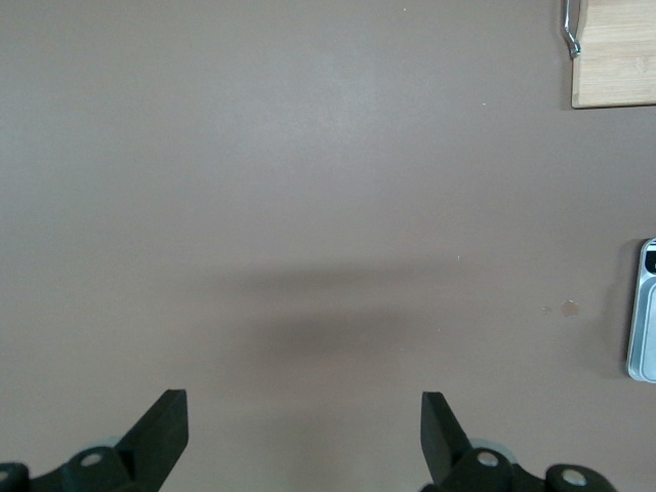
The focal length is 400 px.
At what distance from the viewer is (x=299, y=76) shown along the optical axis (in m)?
0.50

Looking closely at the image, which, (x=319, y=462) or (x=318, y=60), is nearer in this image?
(x=318, y=60)

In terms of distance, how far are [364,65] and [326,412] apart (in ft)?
1.57

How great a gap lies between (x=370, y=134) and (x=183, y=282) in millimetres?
320

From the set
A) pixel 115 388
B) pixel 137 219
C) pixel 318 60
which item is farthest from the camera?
pixel 115 388

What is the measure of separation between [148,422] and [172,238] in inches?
17.53

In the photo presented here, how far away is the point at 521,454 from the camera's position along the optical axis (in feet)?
1.93

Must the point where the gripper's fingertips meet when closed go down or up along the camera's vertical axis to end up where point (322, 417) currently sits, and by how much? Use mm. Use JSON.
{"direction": "down", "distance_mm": 183}

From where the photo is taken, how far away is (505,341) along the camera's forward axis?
1.837 ft

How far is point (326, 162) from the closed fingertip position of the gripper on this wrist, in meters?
0.40

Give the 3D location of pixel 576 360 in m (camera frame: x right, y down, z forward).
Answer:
(0.352, 0.157, 0.564)

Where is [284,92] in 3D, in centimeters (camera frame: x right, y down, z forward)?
(-5.9, -20.0, 50.2)

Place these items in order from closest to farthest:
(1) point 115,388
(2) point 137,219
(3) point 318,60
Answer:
1. (3) point 318,60
2. (2) point 137,219
3. (1) point 115,388

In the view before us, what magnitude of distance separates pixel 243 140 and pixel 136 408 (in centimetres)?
41.6

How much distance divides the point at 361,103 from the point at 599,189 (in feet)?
1.10

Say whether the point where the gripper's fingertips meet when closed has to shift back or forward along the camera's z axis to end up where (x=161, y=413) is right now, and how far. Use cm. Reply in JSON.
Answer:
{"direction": "back", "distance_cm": 3.4}

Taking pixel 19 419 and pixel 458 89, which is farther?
pixel 19 419

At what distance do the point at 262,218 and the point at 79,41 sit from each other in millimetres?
315

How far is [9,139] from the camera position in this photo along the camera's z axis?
0.51 meters

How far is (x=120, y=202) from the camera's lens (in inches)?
20.70

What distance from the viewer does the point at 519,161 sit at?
517mm

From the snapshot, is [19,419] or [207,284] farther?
[19,419]

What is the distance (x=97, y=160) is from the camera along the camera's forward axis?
1.694ft

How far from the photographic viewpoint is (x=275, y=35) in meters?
0.49

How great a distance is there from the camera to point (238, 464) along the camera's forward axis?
0.59 m

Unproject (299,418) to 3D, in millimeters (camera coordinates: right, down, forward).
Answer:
(-46, 246, 580)

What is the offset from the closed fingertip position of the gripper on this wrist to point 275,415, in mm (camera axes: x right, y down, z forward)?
(-72, 180, 415)
